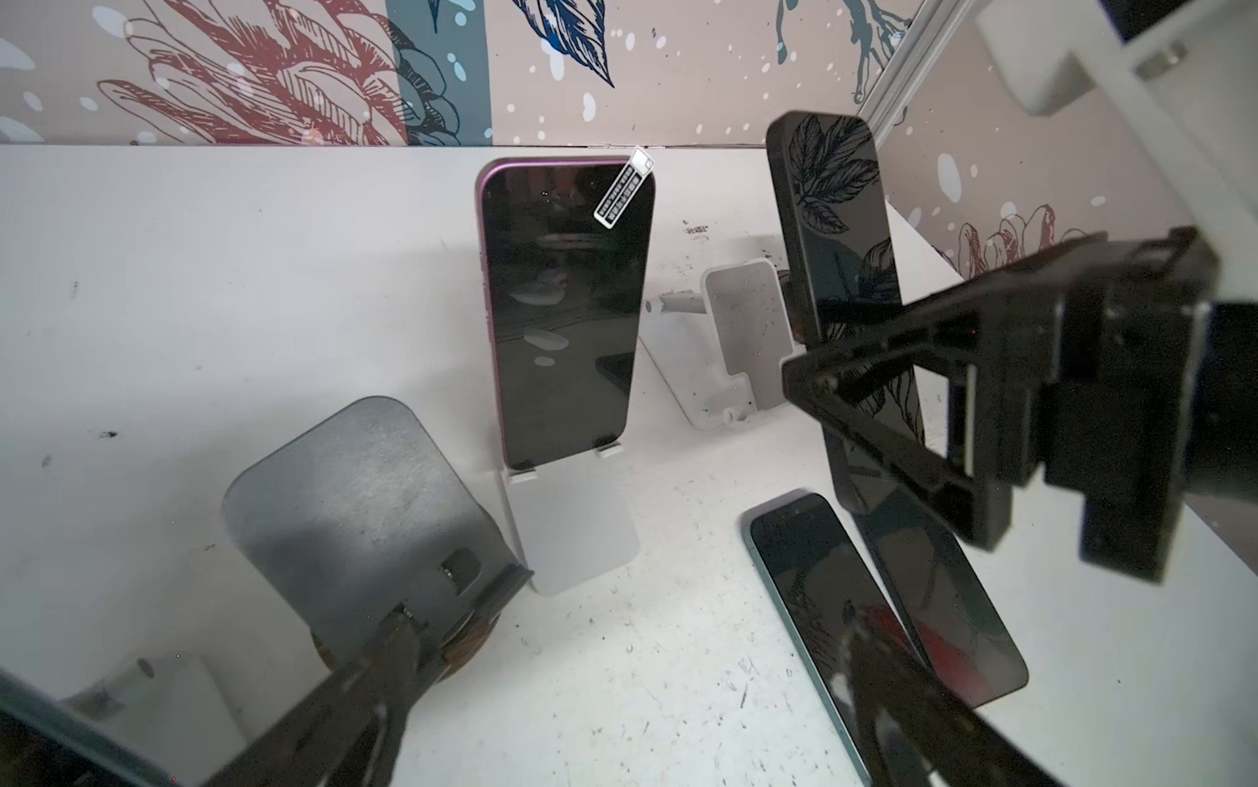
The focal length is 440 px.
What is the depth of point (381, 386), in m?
0.29
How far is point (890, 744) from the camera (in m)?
0.08
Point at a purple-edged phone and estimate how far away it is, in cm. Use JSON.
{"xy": [565, 269], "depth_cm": 18.3}
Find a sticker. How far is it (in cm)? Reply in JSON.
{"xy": [639, 165], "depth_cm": 17.1}
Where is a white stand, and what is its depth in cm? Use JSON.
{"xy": [574, 526], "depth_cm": 26.0}
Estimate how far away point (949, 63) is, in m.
0.59
